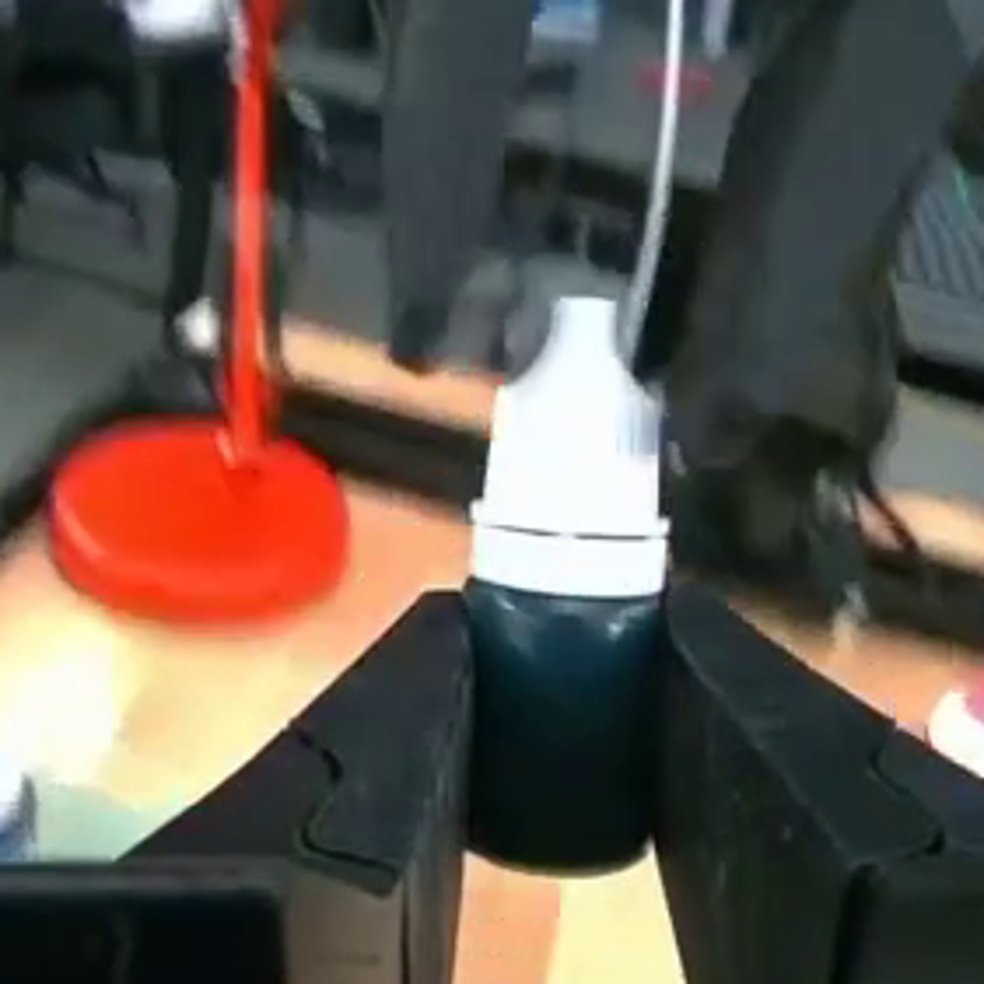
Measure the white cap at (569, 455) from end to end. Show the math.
Real size ≈ 2.7 cm
Edge pixels: (569, 299), (569, 593)
Size in the image = 593 - 299 = 294 px
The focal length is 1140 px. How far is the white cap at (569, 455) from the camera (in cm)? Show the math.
Depth = focal length * real size / size in the image = 1140 * 2.7 / 294 = 10.5 cm
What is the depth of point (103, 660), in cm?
49.0
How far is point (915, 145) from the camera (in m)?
0.100
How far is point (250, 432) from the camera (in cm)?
58.0
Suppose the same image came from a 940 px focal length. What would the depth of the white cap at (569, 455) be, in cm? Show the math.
Depth = focal length * real size / size in the image = 940 * 2.7 / 294 = 8.6 cm
